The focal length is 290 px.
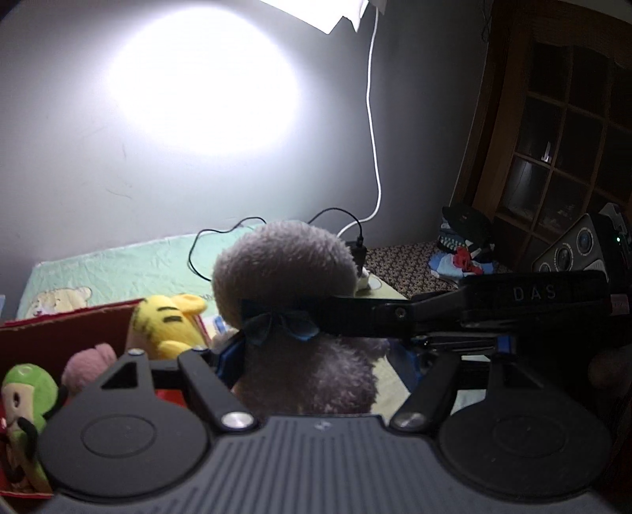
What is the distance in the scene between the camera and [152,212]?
0.590 meters

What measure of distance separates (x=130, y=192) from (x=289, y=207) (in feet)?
1.469

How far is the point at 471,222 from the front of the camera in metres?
1.159

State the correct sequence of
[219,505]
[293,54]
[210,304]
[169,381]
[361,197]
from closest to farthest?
[219,505] → [169,381] → [210,304] → [293,54] → [361,197]

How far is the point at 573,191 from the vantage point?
1.012 m

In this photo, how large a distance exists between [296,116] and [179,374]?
2.468 feet

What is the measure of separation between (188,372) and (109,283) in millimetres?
533

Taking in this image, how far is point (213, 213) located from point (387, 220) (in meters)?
0.691

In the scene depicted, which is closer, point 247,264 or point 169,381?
point 169,381

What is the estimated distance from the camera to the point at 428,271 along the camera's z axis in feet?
3.399

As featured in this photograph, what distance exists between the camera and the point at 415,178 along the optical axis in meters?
1.145

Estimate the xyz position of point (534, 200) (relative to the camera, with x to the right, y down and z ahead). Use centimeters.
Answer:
(104.3, -31.8, 118.9)

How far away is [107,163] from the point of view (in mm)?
469

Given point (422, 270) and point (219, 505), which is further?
point (422, 270)

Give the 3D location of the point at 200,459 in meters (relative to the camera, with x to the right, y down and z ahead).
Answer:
(-0.026, 0.040, 0.047)

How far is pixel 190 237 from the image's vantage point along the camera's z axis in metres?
0.667

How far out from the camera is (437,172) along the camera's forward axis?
122.2 centimetres
